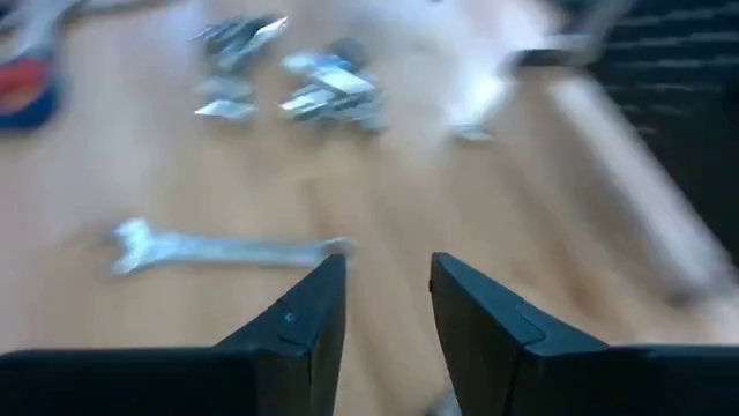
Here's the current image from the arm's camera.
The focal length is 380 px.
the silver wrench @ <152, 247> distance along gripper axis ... 3 in.
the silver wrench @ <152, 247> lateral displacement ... 5 in to the left.
